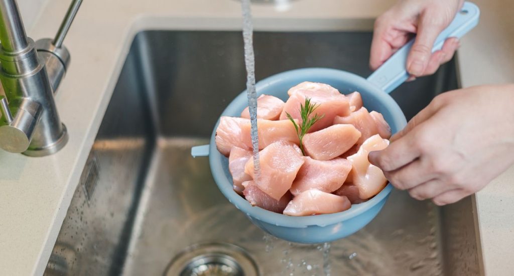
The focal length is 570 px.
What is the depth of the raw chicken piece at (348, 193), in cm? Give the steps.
Edge pixels: (341, 186), (366, 200)
Physical size ≈ 4.0 cm
Size in pixels = √((366 - 341)² + (200 - 186)²) = 29 px
Depth = focal length · physical size / size in pixels = 570 · 4.0 / 29 = 78.6 cm
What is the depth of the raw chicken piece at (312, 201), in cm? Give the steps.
Edge pixels: (283, 210), (351, 204)
Physical size ≈ 8.7 cm
Size in pixels = √((351 - 283)² + (210 - 204)²) = 68 px
Depth = focal length · physical size / size in pixels = 570 · 8.7 / 68 = 72.9 cm
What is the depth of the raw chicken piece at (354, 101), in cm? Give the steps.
Edge pixels: (352, 92), (357, 110)
Physical size ≈ 2.8 cm
Size in pixels = √((357 - 352)² + (110 - 92)²) = 19 px
Depth = focal length · physical size / size in pixels = 570 · 2.8 / 19 = 84.0 cm
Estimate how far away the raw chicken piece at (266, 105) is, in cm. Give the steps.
Edge pixels: (245, 108), (282, 111)
Physical size ≈ 5.6 cm
Size in pixels = √((282 - 245)² + (111 - 108)²) = 37 px
Depth = focal length · physical size / size in pixels = 570 · 5.6 / 37 = 86.3 cm
